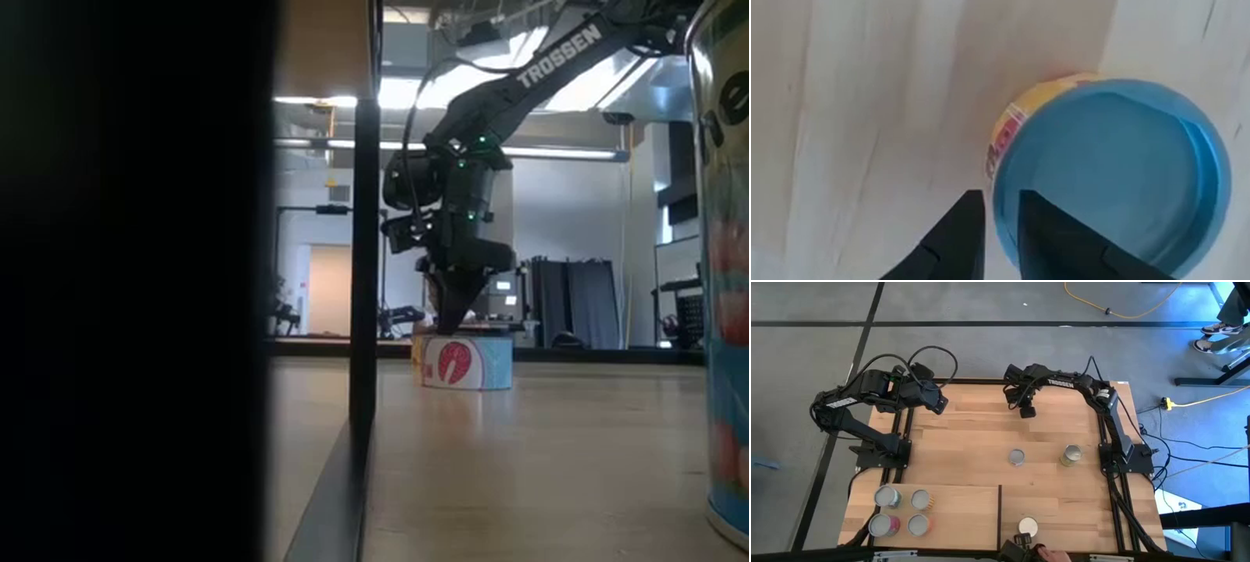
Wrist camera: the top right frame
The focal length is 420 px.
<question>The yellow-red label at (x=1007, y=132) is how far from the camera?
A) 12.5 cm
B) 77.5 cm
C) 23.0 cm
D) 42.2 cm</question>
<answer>A)</answer>
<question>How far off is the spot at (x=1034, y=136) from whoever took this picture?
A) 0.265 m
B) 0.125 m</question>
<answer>B)</answer>
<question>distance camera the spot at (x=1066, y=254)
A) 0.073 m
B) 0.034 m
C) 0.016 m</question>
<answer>A)</answer>
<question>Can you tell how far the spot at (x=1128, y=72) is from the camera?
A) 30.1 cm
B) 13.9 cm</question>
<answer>B)</answer>
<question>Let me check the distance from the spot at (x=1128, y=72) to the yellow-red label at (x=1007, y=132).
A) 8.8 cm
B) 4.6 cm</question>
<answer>B)</answer>
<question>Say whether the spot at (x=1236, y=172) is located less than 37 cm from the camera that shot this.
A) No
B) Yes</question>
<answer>B)</answer>
